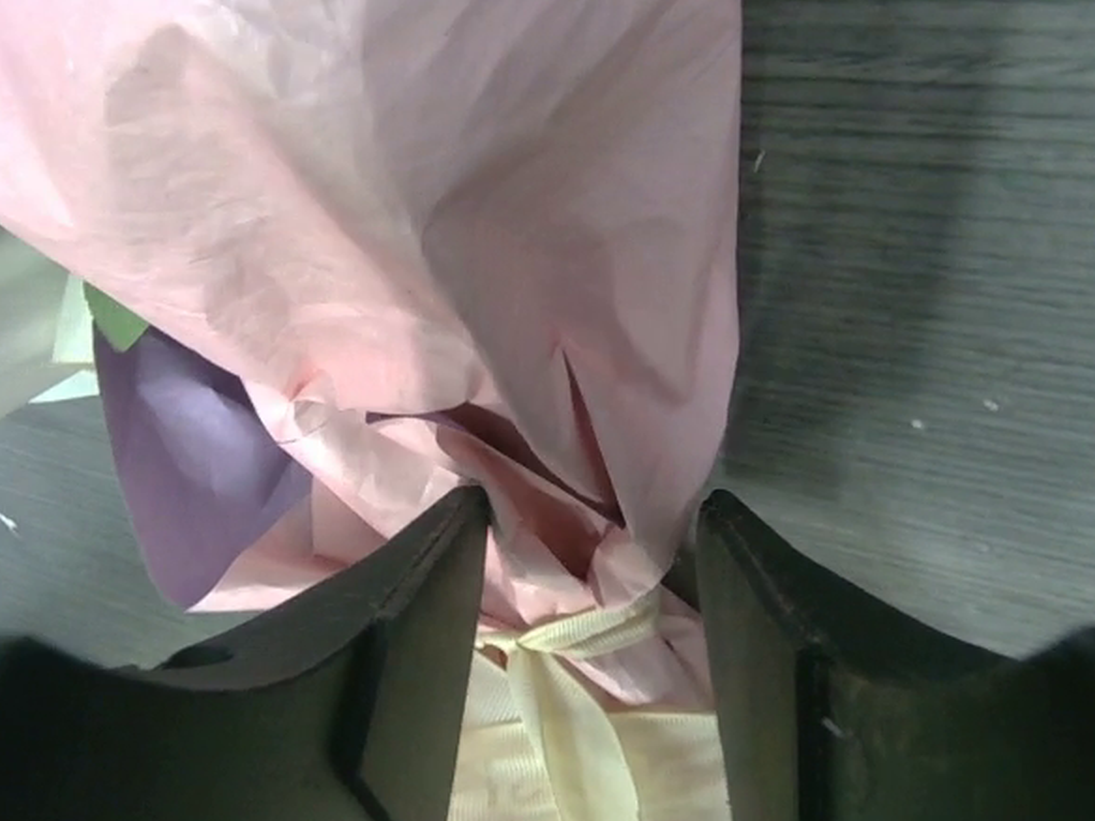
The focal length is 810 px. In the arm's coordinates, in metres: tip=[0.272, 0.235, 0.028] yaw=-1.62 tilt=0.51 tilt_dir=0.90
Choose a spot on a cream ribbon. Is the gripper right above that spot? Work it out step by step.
Cream ribbon: pixel (587, 775)
Where the gripper would land: (586, 503)
Error right in the picture ≈ 0.008 m
Error up in the picture ≈ -0.054 m
Picture right, in the arm's axes = (cos(yaw), sin(yaw)) = (cos(-1.62), sin(-1.62)) = (-0.049, -0.999)
Picture up, in the arm's axes = (-sin(yaw), cos(yaw)) = (0.999, -0.049)
Move = error right * picture right + error up * picture up = 0.008 * (-0.049, -0.999) + (-0.054) * (0.999, -0.049) = (-0.054, -0.005) m
New position = tip + move = (0.272, 0.235) + (-0.054, -0.005) = (0.218, 0.230) m
Distance to move = sqrt((-0.054)^2 + (-0.005)^2) = 0.054 m
Lined up (within 0.02 m)? 0.054 >= 0.02, so no
